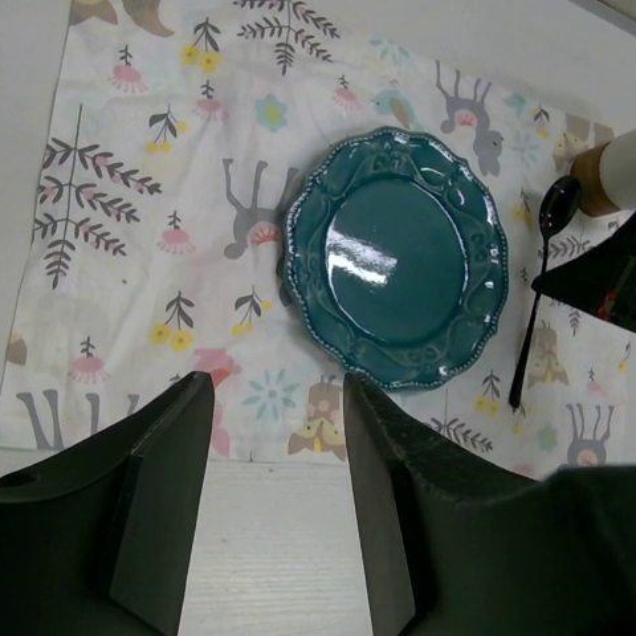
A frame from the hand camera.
1. Which direction and how far sideways to align the fingertips with the black spoon @ 561,202? (Unit: cm) Round it. Tell me briefly.
25 cm to the right, approximately.
2. Compared with the jaws, is the plate @ 395,241 on the left or the right? Tell me briefly.
Right, judging by the image.
3. At what distance from the camera does the black spoon @ 561,202 appear? (Unit: cm) Round it. Tell me briefly.
Depth: 47 cm.
